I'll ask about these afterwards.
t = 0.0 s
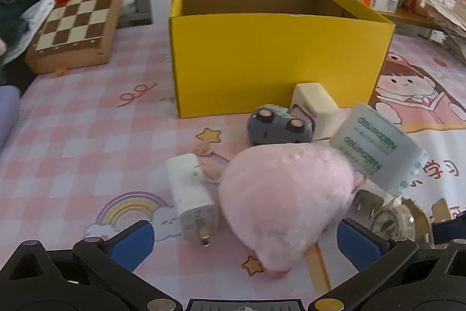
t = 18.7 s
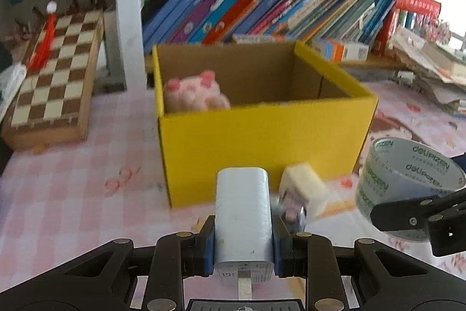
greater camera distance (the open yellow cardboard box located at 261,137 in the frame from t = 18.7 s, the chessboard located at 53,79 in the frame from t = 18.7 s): the chessboard
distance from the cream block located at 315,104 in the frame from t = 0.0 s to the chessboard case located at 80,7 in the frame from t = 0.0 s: 0.413 m
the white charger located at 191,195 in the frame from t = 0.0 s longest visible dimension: 0.070 m
